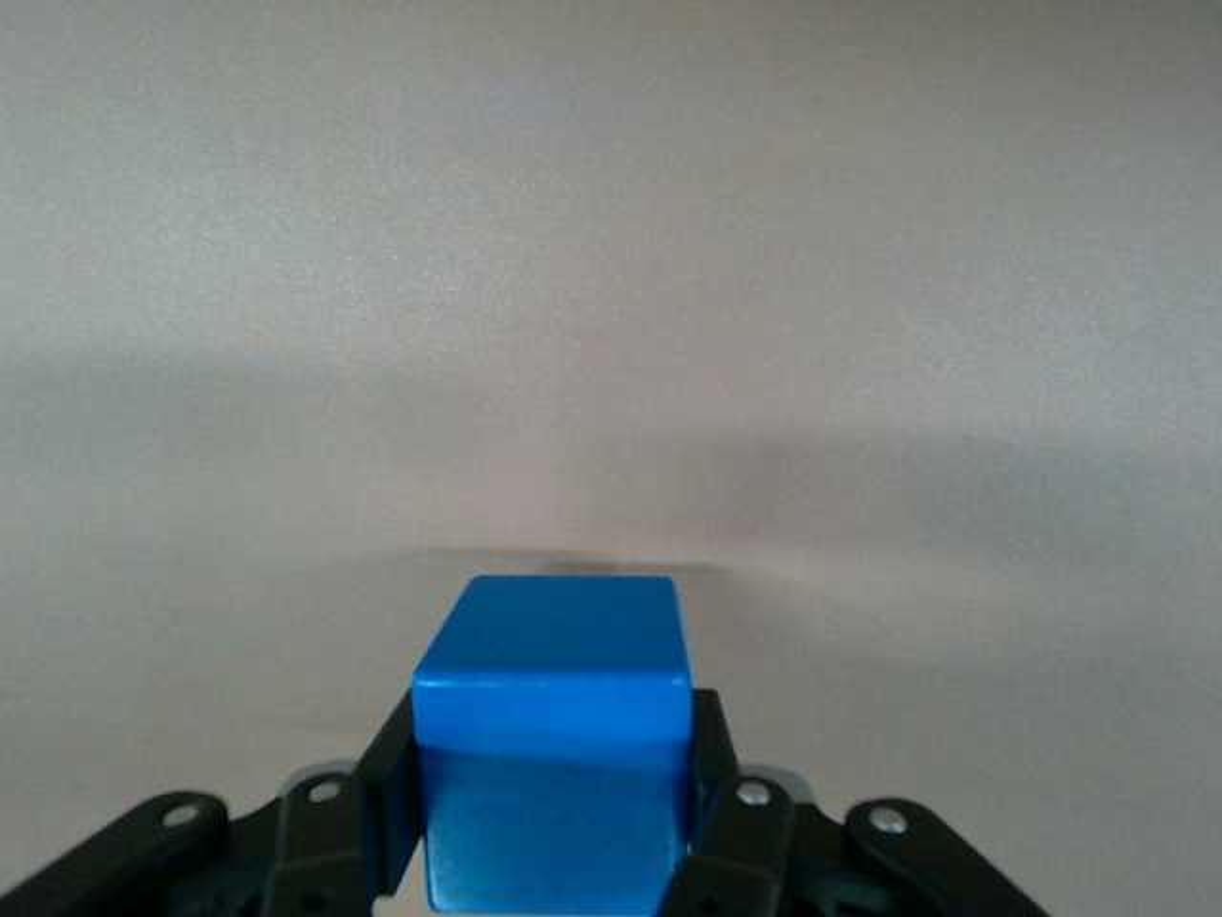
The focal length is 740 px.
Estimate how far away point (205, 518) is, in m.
0.209
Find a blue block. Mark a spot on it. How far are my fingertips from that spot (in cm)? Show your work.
Where the fingertips would meet: at (567, 730), depth ~ 16.4 cm
Blue block: at (554, 679), depth ~ 12.9 cm
Forward = object depth - fingertip depth = 12.9 - 16.4 = -3.5 cm
Right of the fingertips ~ 0.0 cm
Down from the fingertips ~ -2.2 cm
Straight-line distance = sqrt(forward**2 + right**2 + down**2) = sqrt((-3.5)**2 + 0.0**2 + (-2.2)**2) = 4.1 cm
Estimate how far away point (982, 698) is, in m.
0.210
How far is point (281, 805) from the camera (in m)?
0.112
